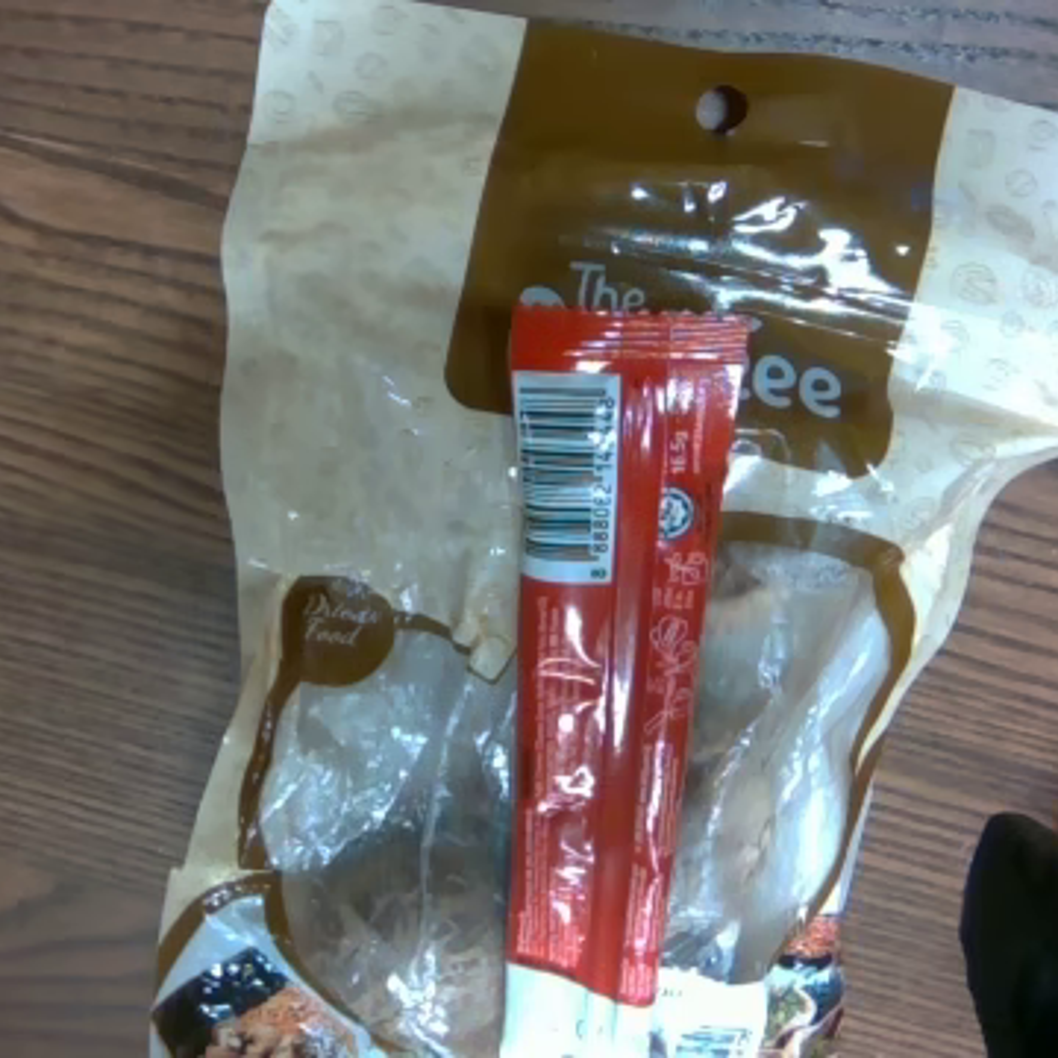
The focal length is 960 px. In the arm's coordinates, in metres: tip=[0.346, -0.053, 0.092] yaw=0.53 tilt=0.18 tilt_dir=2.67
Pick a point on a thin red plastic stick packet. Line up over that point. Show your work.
Thin red plastic stick packet: at (627, 380)
Spot straight below the gripper: (480, 605)
Gap right in the image ≈ 0.020 m
Gap up in the image ≈ 0.040 m
Image right, in the arm's axes = (cos(yaw), sin(yaw)) = (cos(0.53), sin(0.53)) = (0.863, 0.506)
Image up, in the arm's axes = (-sin(yaw), cos(yaw)) = (-0.506, 0.863)
Move = gap right × image right + gap up × image up = 0.020 × (0.863, 0.506) + 0.040 × (-0.506, 0.863) = (-0.003, 0.045) m
New position = tip + move = (0.346, -0.053) + (-0.003, 0.045) = (0.343, -0.008) m
Distance to move = √((-0.003)² + 0.045²) = 0.045 m
Already lined up (within 0.02 m)? 0.045 ≥ 0.02, so no
